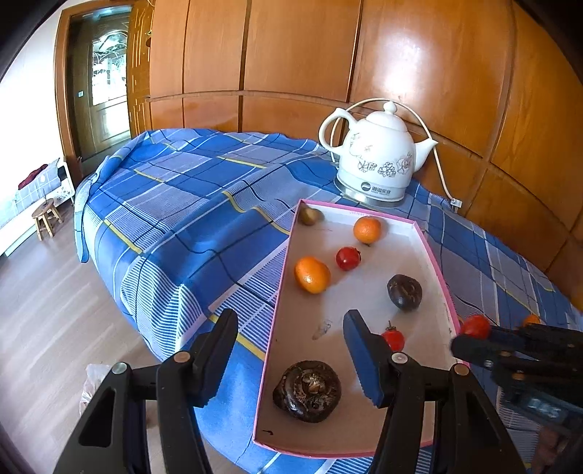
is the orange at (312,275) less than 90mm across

yes

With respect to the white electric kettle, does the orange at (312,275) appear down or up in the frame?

down

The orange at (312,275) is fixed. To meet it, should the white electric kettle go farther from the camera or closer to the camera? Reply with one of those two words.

closer

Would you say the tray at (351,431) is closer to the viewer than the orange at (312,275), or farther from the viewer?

closer

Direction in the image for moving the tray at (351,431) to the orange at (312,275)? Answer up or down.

up

